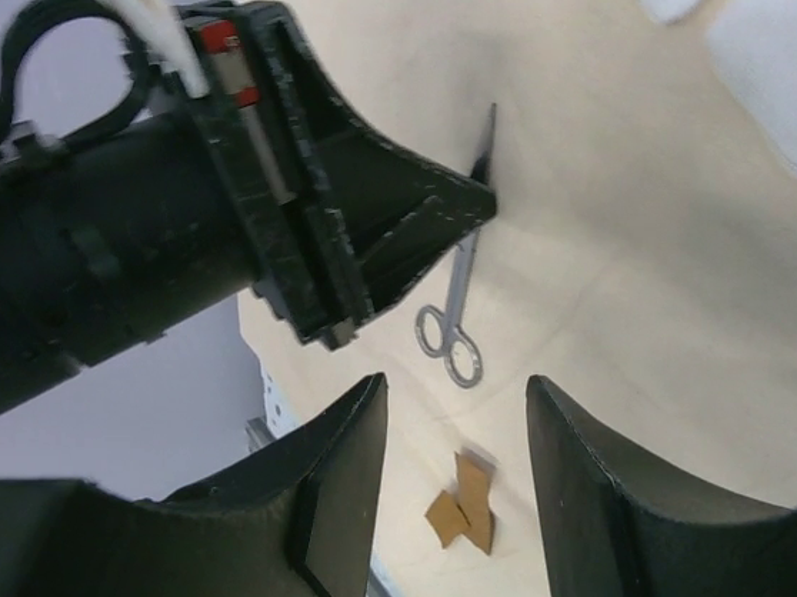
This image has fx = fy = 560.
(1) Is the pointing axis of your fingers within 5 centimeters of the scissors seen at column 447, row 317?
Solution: No
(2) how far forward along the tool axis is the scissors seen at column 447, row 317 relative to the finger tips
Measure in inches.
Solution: 4.0 inches
